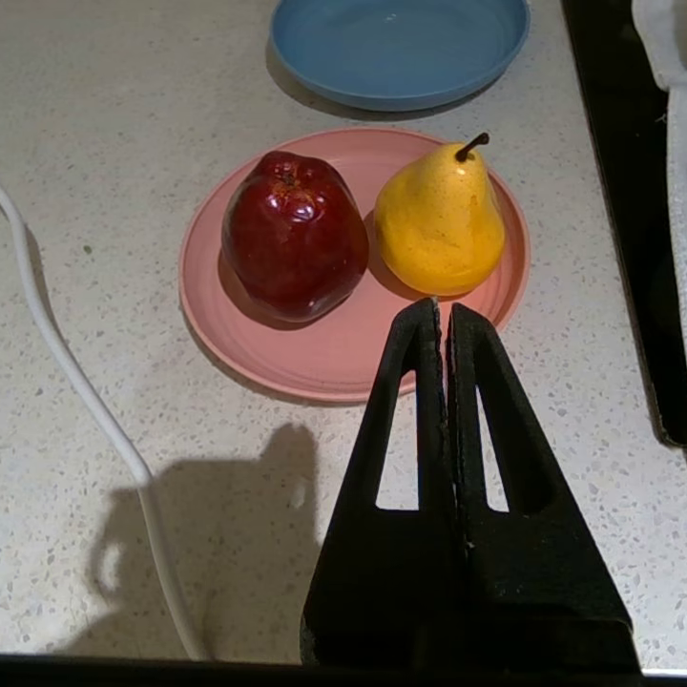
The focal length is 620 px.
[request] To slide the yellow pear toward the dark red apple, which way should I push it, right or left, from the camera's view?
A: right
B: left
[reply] B
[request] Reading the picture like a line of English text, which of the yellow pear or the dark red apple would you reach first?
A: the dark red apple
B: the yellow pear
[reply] A
